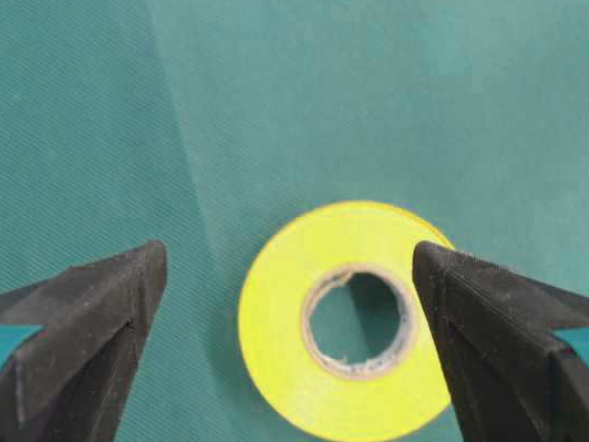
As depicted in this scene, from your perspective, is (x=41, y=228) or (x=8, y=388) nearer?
(x=8, y=388)

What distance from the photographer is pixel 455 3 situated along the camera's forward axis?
0.24 meters

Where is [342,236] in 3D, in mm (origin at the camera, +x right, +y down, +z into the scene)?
(15, 5, 217)

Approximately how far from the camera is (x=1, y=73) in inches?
9.17

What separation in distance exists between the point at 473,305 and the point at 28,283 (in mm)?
160

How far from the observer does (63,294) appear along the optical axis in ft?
0.39

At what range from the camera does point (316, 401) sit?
214mm

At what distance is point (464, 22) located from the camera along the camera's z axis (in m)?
0.24

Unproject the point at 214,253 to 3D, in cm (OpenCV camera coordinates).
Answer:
(-2.7, 1.1, 23.3)

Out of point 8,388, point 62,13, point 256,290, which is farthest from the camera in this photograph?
point 62,13

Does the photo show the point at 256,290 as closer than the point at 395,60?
Yes

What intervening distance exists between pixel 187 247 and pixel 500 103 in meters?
0.12

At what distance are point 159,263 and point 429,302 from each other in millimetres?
61

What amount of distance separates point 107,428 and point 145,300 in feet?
0.10

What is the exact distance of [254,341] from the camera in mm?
214

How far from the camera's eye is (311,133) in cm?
23.7

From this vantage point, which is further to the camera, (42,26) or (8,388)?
(42,26)

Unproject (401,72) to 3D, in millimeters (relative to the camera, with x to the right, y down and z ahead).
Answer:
(36, -50, 240)

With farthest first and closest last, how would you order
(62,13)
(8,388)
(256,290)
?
(62,13)
(256,290)
(8,388)

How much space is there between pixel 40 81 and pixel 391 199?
0.407 ft

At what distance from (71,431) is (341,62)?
0.514 ft

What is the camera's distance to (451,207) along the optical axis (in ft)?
0.78

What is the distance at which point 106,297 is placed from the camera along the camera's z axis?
0.12m
